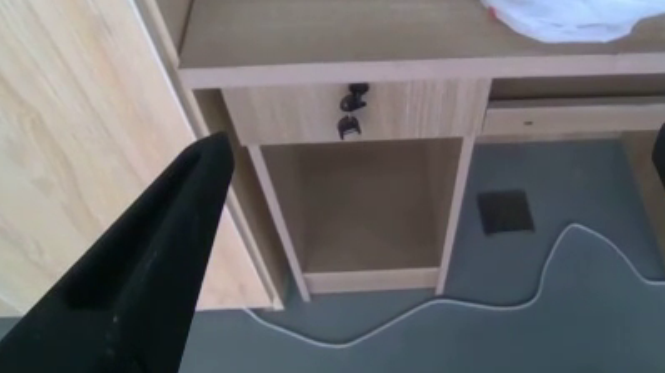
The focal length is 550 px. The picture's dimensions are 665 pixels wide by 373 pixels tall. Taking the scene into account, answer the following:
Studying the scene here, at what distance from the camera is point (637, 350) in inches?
41.00

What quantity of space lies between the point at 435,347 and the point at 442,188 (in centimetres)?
34.6

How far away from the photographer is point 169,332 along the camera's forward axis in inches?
4.06

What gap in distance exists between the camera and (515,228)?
3.879 ft

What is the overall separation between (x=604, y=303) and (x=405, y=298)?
0.409m

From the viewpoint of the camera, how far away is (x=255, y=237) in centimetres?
87.7

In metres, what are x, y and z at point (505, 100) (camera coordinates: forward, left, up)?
(0.626, -0.204, 0.100)

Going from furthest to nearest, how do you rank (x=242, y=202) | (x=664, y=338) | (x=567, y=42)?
(x=664, y=338) > (x=242, y=202) > (x=567, y=42)

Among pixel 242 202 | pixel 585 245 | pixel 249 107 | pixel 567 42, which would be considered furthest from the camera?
pixel 585 245

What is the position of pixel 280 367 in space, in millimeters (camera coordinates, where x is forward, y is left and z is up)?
(1072, 94, -343)

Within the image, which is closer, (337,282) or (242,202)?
(242,202)

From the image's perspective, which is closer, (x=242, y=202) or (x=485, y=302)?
(x=242, y=202)

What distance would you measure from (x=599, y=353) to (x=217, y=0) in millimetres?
944

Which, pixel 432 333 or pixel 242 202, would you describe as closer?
pixel 242 202

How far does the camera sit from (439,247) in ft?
3.312

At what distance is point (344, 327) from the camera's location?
1103 millimetres

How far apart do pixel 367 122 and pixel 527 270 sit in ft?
2.199

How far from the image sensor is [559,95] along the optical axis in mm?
631

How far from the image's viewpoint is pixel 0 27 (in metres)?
0.522

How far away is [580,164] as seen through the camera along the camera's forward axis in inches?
49.80

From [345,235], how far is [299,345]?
0.233m

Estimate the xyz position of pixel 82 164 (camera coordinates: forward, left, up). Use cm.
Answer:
(68.6, 29.2, 2.7)

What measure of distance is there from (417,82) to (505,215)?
0.706m
